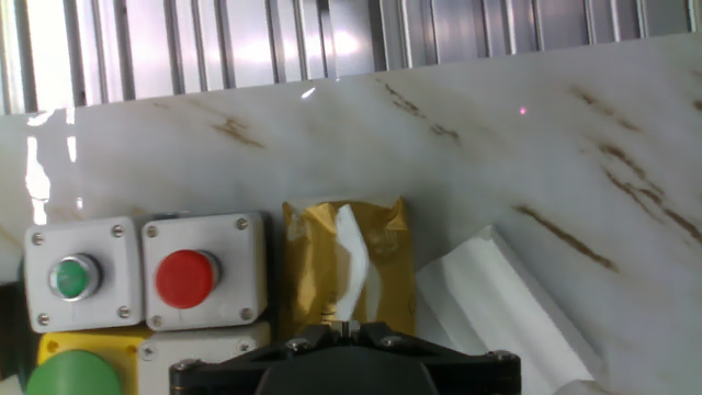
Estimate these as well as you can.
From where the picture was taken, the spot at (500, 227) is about 0.38 m away.
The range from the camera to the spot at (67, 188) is 0.39 m.
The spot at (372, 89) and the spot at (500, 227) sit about 0.14 m from each other.
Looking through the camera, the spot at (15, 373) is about 0.37 m away.
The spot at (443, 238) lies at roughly 0.38 m from the camera.
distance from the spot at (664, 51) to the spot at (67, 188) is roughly 0.47 m
